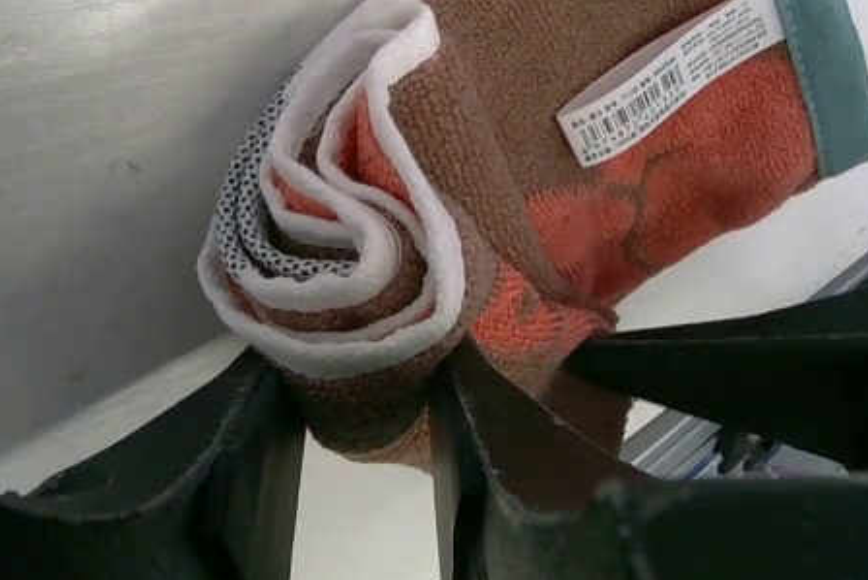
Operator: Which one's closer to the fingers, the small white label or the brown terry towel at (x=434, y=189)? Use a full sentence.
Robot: The fingertips lie closer to one of the small white label and the brown terry towel: the brown terry towel.
